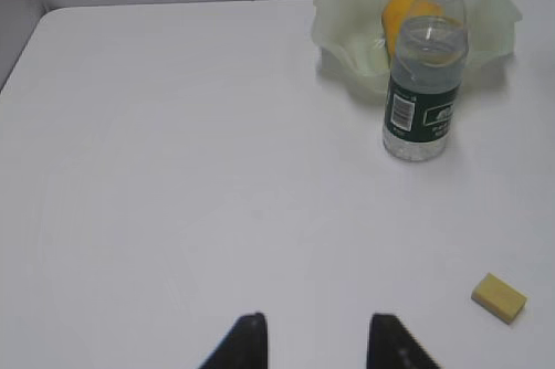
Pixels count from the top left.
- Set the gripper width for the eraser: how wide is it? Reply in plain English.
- I'd say 0.023 meters.
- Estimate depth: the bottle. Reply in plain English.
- Around 0.412 meters.
